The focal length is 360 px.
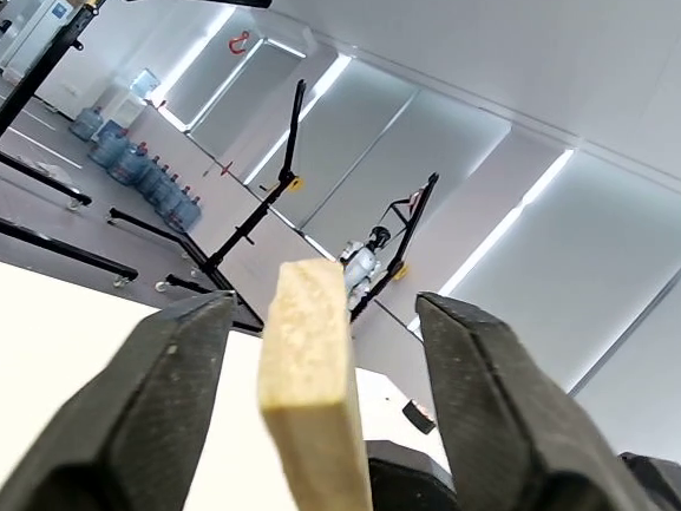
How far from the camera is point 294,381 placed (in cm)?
6.5

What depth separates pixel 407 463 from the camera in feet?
0.469

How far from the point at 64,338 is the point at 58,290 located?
0.078 meters

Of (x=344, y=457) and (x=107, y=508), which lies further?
(x=344, y=457)

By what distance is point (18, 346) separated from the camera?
0.279 m

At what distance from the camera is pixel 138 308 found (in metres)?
0.463

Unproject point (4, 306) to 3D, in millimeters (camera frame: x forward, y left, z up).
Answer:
(305, 294, -44)

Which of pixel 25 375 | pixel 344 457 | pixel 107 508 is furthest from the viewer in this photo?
pixel 25 375

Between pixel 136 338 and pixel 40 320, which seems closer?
pixel 136 338

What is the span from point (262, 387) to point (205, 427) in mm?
25

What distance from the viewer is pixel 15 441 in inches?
8.49

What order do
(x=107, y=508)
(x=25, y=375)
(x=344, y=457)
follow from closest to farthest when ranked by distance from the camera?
(x=107, y=508) < (x=344, y=457) < (x=25, y=375)

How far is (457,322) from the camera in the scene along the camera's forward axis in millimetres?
75

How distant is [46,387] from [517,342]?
13.29 inches

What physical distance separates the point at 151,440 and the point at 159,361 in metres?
0.013

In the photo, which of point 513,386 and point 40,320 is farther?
point 40,320

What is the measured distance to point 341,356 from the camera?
0.070 metres

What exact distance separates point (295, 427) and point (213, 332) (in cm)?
3.2

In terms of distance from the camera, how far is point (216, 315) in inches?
3.37

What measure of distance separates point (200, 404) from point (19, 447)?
0.783 ft

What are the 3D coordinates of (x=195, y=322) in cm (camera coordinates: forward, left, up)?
(7.5, 3.1, -1.4)

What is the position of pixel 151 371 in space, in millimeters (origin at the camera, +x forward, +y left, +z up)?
(60, 32, -20)

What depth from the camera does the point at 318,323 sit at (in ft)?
0.247
